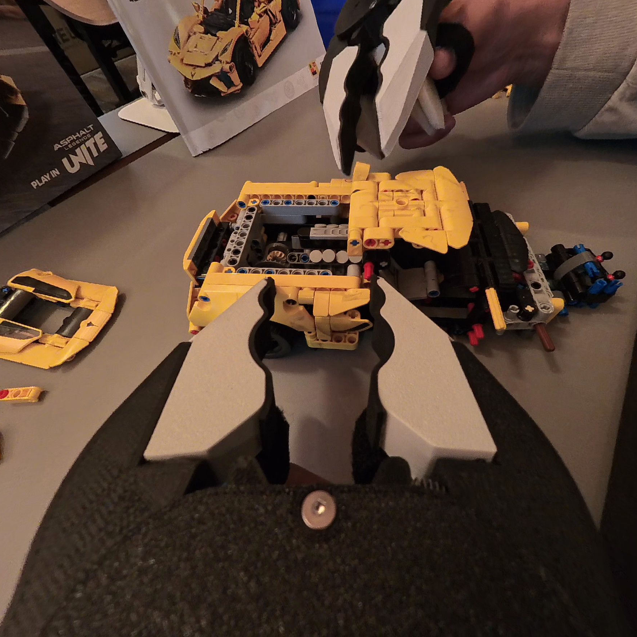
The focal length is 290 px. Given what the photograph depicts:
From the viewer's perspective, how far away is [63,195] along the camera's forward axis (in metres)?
0.331

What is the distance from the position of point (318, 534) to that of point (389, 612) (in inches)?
0.52

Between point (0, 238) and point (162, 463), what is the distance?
1.264ft

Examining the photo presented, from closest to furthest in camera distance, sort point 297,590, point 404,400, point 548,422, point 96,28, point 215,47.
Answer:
point 297,590 < point 404,400 < point 548,422 < point 215,47 < point 96,28

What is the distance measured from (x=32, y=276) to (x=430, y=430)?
0.305 meters

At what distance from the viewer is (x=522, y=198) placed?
24.3 centimetres

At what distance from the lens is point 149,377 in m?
0.082

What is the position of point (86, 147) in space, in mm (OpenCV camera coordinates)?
(-258, -193, 326)

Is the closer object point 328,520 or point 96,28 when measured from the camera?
point 328,520

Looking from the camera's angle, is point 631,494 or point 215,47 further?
point 215,47

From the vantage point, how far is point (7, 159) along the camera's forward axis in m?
0.279

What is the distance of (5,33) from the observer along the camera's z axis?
0.821 ft

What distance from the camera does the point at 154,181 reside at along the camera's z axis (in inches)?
12.83

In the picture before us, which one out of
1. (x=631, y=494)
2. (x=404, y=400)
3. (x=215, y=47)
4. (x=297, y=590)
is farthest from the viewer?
(x=215, y=47)

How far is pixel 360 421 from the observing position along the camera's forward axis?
6.43 inches

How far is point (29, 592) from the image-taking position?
47mm

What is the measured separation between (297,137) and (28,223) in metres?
0.302

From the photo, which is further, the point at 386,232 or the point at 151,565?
the point at 386,232

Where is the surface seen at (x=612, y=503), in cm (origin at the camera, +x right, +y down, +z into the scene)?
(12.9, 8.0, 12.7)

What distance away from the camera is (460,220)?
0.141m

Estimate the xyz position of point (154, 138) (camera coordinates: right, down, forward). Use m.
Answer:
(-0.218, -0.243, 0.386)

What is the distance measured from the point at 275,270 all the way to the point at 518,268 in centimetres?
13.3

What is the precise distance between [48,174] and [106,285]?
17.7cm
